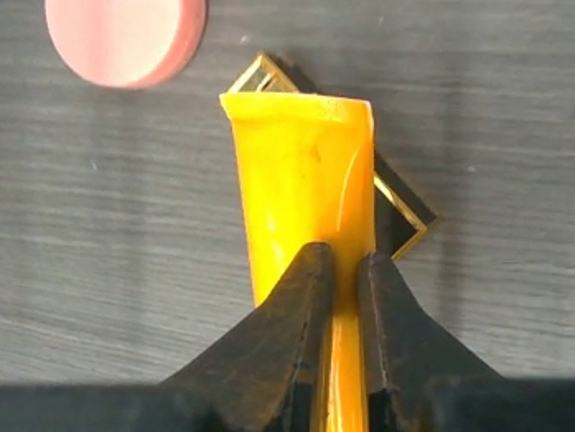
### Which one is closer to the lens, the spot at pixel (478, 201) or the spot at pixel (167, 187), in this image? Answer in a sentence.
Pretty sure it's the spot at pixel (478, 201).

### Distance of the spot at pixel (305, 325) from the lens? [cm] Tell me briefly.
Approximately 10.1 cm.

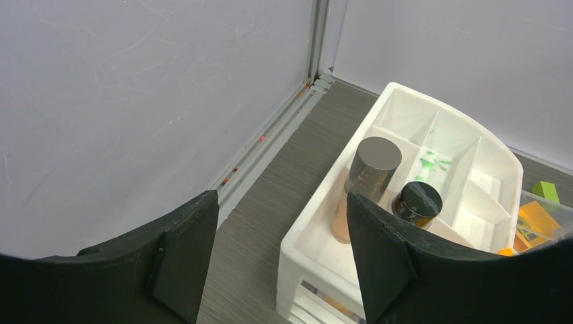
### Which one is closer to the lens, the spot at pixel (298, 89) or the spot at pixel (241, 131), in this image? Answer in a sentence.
Pretty sure it's the spot at pixel (241, 131).

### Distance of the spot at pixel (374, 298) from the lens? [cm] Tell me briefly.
Approximately 10.4 cm.

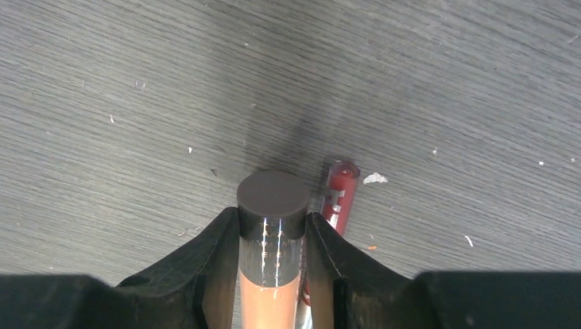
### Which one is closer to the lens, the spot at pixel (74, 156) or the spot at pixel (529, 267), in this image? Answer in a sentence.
Pretty sure it's the spot at pixel (74, 156).

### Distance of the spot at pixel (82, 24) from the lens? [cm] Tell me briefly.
Approximately 12.1 cm.

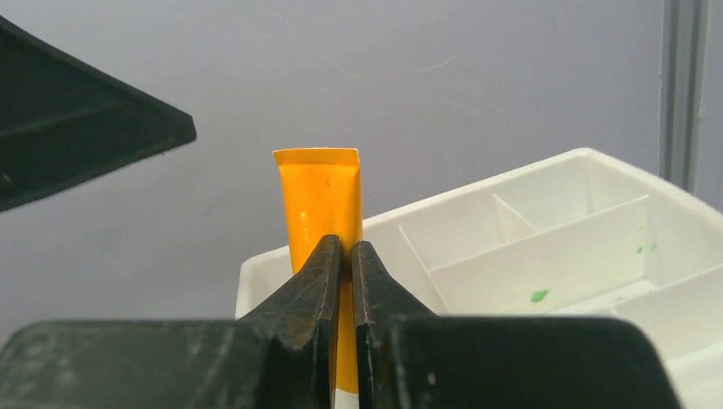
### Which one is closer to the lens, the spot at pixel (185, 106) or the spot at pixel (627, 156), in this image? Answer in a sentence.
Pretty sure it's the spot at pixel (185, 106).

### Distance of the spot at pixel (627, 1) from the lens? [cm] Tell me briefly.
Approximately 49.8 cm.

